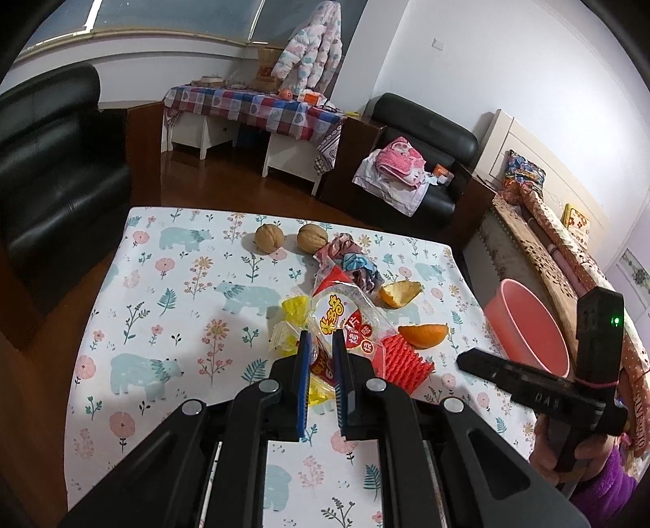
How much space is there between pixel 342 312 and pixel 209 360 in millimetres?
119

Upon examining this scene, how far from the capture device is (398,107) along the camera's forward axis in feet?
4.601

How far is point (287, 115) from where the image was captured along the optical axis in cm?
118.1

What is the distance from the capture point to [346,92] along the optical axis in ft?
4.926

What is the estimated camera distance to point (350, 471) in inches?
5.81

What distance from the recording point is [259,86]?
1.341 metres

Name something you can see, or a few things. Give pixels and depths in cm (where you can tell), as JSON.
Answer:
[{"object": "pink bin", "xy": [528, 329], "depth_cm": 39.5}, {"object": "bed", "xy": [552, 244]}, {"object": "checked side table", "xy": [260, 106], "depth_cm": 116.9}, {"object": "clear red-and-yellow snack wrapper", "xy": [345, 312]}, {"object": "black sofa", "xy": [52, 170]}]

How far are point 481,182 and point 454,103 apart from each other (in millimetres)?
861

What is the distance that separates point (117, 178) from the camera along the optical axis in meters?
0.589

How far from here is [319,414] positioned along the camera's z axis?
7.00 inches

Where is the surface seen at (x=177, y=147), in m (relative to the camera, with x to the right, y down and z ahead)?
(-1.155, -1.024, 1.560)

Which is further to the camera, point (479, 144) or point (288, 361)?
point (479, 144)

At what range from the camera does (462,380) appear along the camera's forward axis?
240 mm

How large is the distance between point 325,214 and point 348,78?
1.124m

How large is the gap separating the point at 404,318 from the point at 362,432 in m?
0.237

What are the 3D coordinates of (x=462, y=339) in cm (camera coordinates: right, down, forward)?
(18.4, 8.5, 28.7)

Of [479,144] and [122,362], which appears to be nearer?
[122,362]

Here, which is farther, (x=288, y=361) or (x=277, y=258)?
(x=277, y=258)
